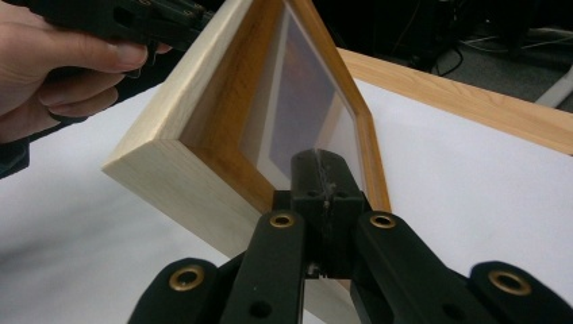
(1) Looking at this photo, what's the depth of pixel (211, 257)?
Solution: 25.3 cm
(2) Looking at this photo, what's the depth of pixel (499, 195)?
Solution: 25.3 cm
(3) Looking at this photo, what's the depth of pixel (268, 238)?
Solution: 6.6 cm
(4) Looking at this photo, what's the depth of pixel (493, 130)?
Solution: 31.0 cm
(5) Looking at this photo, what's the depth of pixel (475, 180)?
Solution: 26.7 cm
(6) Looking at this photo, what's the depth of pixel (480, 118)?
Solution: 35.3 cm
